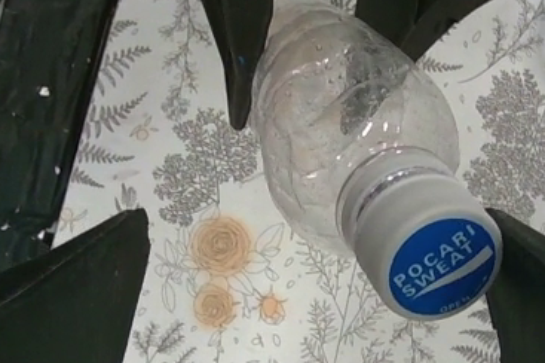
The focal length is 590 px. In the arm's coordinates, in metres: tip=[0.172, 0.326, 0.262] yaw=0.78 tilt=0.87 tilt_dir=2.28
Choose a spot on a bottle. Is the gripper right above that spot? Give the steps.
Bottle: pixel (357, 133)
Going straight down, the gripper lands at: (308, 217)
Gap right in the picture ≈ 0.013 m
Gap up in the picture ≈ 0.023 m
Picture right, in the arm's axes = (cos(yaw), sin(yaw)) = (cos(0.78), sin(0.78)) = (0.711, 0.703)
Picture up, in the arm's axes = (-sin(yaw), cos(yaw)) = (-0.703, 0.711)
Move = gap right × picture right + gap up × picture up = 0.013 × (0.711, 0.703) + 0.023 × (-0.703, 0.711) = (-0.007, 0.025) m
Target = tip + move = (0.172, 0.326) + (-0.007, 0.025) = (0.165, 0.351) m
Distance to move = √((-0.007)² + 0.025²) = 0.026 m
Lined up (within 0.02 m)? 0.026 ≥ 0.02, so no
